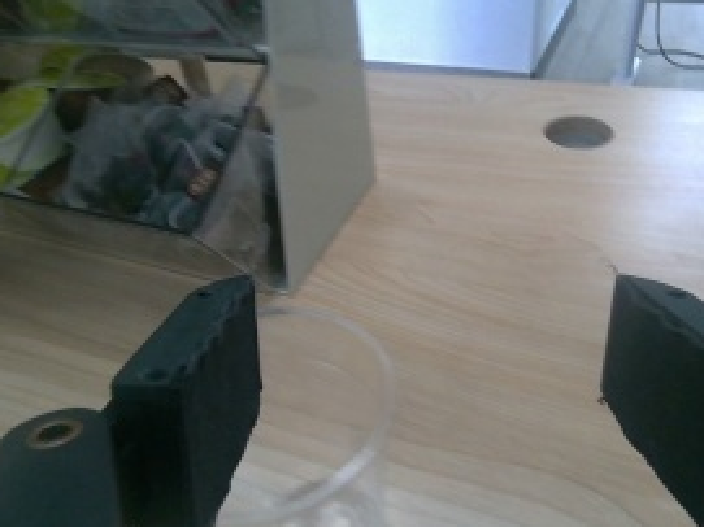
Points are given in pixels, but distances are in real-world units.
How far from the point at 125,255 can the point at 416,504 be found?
24.5 cm

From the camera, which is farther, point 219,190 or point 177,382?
point 219,190

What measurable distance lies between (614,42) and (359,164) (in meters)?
2.047

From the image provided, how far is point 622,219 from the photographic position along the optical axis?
334 millimetres

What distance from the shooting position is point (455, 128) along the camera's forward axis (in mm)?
443

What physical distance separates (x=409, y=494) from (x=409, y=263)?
0.142 m

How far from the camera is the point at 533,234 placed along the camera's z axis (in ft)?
1.096

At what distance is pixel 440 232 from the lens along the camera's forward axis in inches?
13.69

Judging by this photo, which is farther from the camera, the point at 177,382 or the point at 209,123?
the point at 209,123

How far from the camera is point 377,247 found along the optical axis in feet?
1.129

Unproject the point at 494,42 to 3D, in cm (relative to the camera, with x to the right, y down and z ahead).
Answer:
(45.9, -70.5, 179.9)

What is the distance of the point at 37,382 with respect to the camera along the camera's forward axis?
0.299 m

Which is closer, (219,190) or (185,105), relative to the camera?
(219,190)

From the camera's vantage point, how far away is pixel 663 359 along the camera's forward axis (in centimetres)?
8.0

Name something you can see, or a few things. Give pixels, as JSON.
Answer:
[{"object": "glass", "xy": [320, 465]}]

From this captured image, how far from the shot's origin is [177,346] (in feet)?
0.254

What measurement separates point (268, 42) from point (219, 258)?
106mm

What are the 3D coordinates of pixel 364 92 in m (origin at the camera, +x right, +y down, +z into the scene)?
(0.009, -0.107, 0.358)
